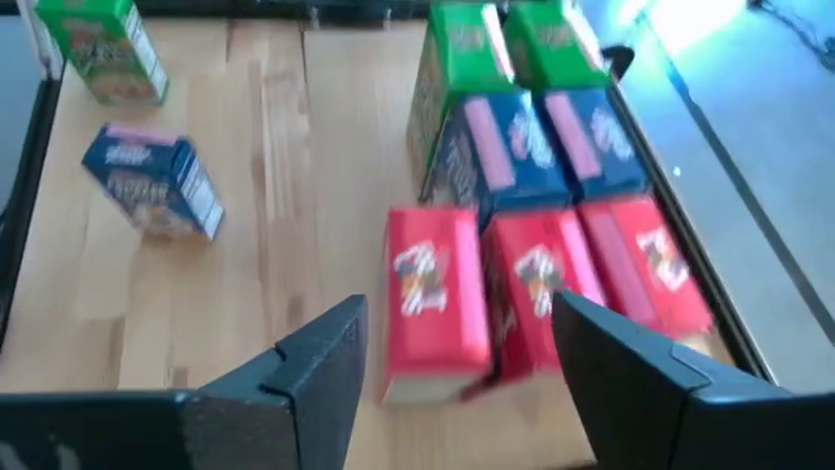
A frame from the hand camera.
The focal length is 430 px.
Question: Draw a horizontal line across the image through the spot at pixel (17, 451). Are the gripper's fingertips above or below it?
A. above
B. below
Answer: A

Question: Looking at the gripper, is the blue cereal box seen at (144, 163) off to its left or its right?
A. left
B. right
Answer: A

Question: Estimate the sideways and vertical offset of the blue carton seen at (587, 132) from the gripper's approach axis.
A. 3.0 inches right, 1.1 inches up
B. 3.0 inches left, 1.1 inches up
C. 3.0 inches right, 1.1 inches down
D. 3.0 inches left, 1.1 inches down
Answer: A

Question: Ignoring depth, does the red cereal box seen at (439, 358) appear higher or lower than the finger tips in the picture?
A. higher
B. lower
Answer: B

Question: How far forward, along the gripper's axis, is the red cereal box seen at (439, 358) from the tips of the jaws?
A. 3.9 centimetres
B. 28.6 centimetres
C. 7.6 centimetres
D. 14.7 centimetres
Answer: A

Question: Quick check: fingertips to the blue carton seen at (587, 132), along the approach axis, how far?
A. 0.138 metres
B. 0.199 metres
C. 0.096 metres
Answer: A

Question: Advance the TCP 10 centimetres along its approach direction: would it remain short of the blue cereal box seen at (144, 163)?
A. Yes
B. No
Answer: A

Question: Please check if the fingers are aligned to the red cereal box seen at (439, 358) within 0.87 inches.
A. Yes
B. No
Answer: B

